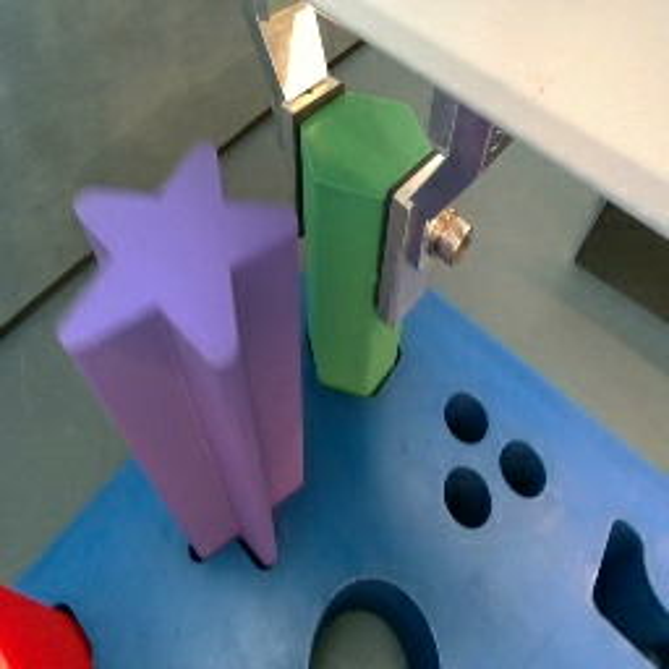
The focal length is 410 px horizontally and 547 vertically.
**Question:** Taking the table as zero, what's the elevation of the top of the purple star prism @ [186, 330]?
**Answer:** about 15.1 cm

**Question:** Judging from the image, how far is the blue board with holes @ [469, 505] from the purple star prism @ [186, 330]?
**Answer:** about 14.9 cm

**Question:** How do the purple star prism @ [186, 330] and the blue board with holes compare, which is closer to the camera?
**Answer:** the purple star prism

